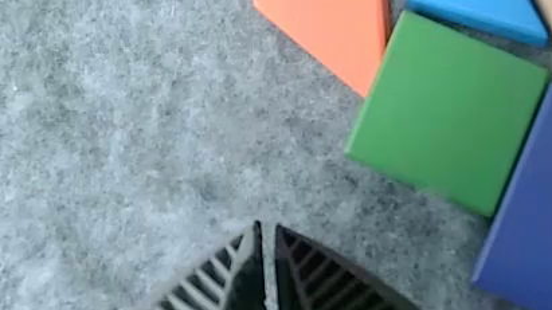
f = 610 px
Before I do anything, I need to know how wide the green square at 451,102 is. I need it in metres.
0.031 metres, roughly.

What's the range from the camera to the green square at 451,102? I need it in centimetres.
Depth: 12.1 centimetres.

